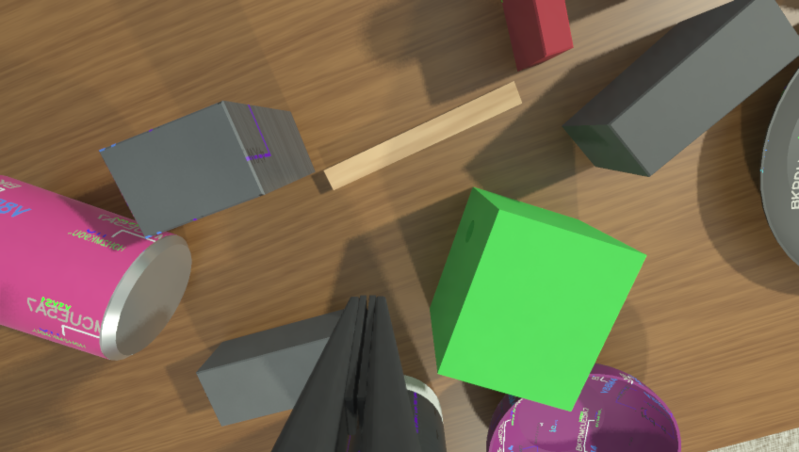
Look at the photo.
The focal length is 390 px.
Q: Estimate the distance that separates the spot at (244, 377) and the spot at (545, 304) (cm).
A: 17.9
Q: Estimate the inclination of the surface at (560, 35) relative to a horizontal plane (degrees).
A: 0
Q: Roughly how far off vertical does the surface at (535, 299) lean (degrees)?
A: 90
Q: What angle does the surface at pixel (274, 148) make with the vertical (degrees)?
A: 0
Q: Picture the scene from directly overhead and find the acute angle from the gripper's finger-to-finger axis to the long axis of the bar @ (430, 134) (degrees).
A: 24
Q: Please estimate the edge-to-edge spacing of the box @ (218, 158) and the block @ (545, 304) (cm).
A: 9.6
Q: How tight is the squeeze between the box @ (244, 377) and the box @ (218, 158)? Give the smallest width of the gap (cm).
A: 8.9
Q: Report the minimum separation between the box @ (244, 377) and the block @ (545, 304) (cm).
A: 5.3
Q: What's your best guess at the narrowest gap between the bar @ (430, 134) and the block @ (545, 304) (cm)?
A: 3.4
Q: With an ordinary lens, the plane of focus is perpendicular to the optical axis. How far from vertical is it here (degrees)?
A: 76
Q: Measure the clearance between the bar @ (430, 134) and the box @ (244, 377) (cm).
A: 8.1
